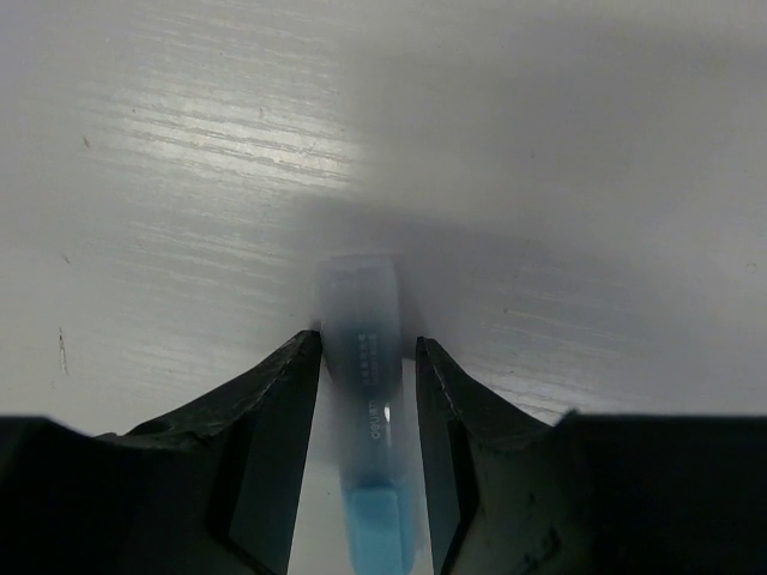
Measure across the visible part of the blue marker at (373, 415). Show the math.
Actual size ≈ 2.2 cm
Edges: (334, 419), (403, 413)
Apparent size = sqrt((403 - 334)^2 + (419 - 413)^2) = 69 px
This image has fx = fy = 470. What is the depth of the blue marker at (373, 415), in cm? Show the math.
Depth = focal length * actual size / apparent size = 470 * 2.2 / 69 = 15.0 cm
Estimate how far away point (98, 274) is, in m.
0.146
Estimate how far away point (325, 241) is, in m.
0.142
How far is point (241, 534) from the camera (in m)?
0.071
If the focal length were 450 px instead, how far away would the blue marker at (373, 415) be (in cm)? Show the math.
Depth = focal length * actual size / apparent size = 450 * 2.2 / 69 = 14.3 cm
